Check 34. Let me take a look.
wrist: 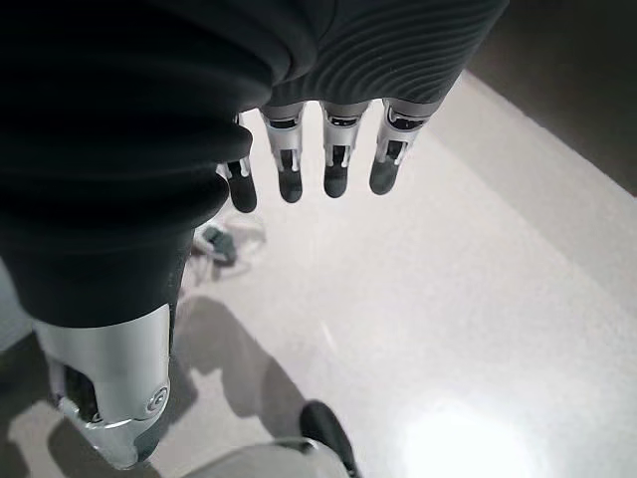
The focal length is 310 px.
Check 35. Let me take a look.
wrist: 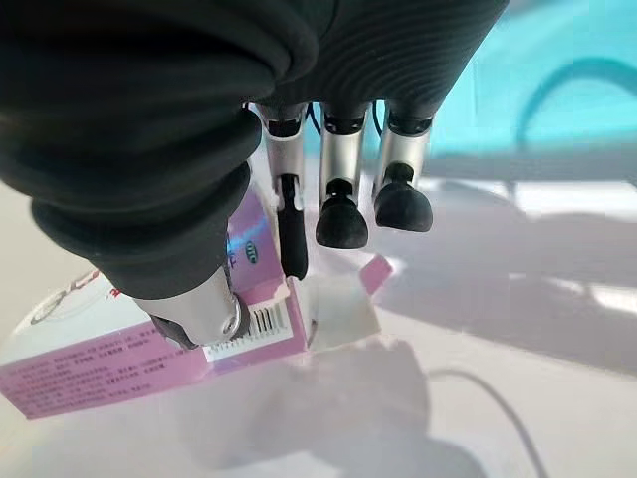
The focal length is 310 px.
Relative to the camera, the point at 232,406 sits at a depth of 9.2 inches.
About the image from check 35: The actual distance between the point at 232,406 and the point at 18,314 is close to 11.6 inches.
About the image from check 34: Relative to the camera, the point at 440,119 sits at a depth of 25.9 inches.
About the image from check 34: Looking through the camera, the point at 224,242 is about 27.1 inches away.
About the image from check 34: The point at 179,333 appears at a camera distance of 25.4 inches.
